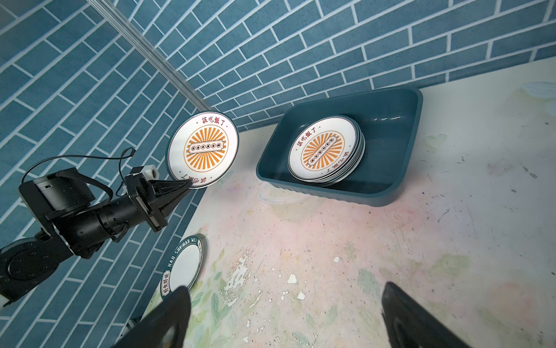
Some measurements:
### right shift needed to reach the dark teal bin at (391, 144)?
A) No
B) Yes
B

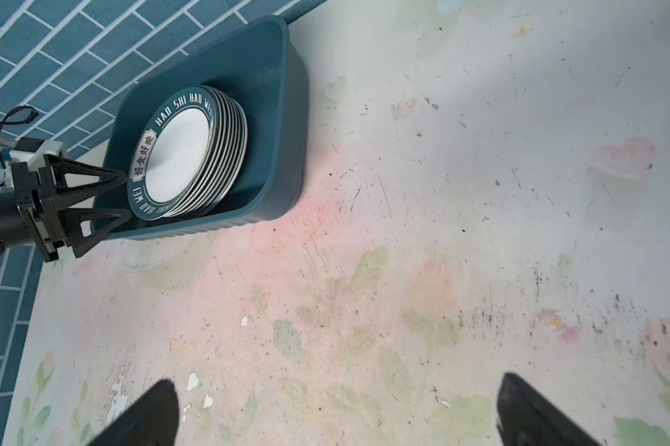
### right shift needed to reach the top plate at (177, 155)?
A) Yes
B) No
B

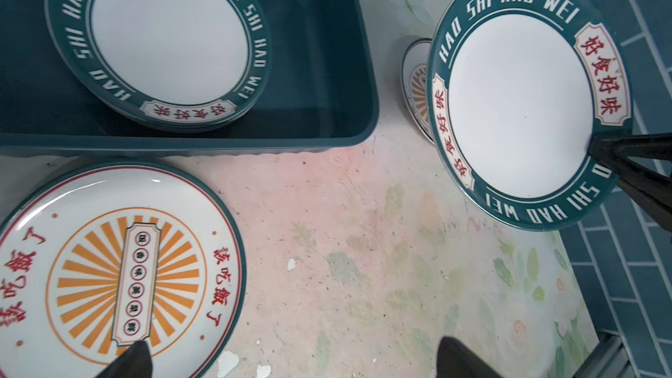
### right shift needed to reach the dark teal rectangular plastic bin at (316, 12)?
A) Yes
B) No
A

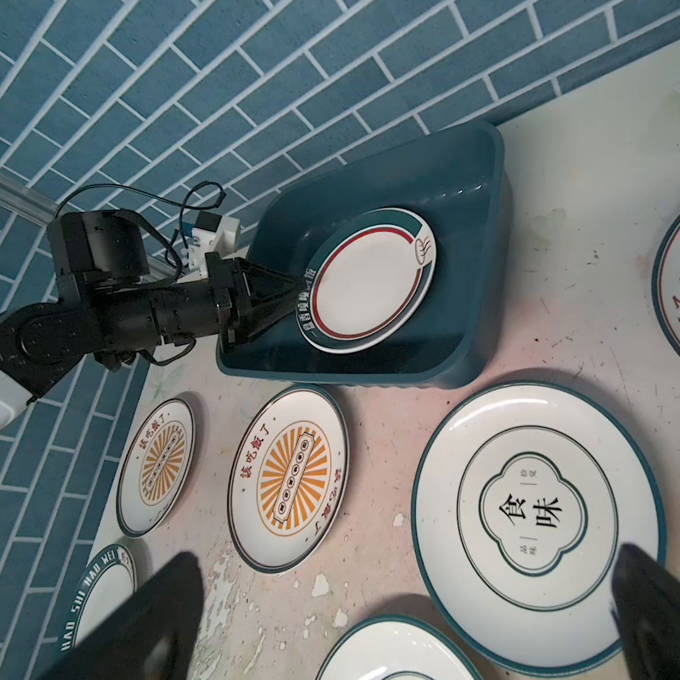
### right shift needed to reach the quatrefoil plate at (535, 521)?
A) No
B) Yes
B

